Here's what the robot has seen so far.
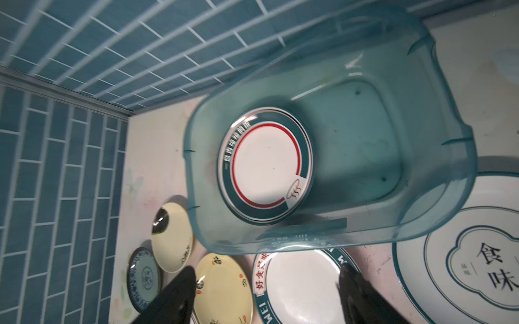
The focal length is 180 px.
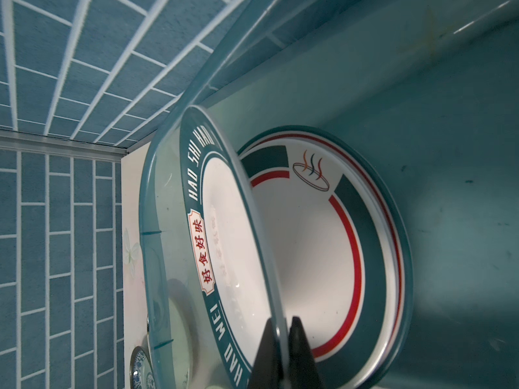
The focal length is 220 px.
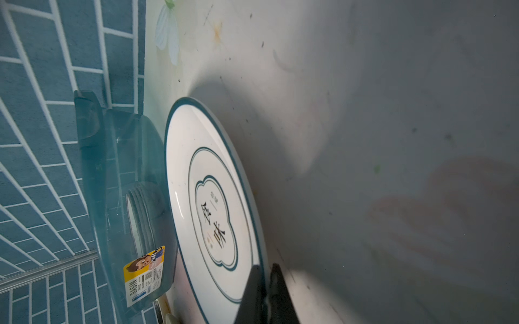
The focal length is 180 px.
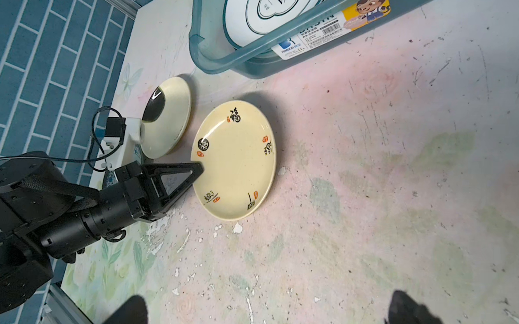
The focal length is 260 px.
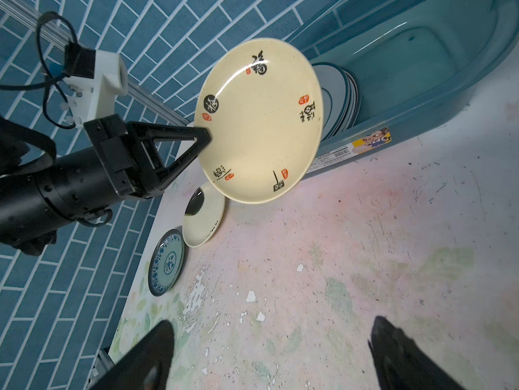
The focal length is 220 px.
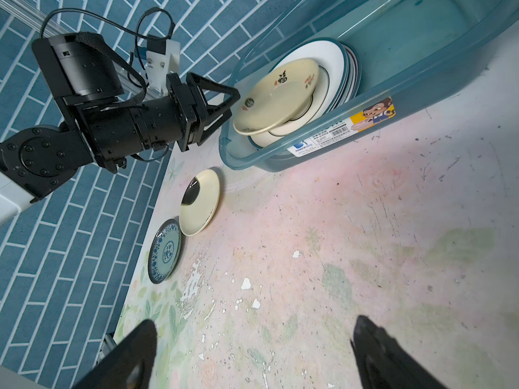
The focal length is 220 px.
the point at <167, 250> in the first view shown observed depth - 17 inches
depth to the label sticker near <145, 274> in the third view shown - 10 inches
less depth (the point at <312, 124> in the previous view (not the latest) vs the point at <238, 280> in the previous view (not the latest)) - The point at <312, 124> in the previous view (not the latest)
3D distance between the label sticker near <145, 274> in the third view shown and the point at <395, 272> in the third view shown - 12 inches
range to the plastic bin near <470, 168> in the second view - 5 inches
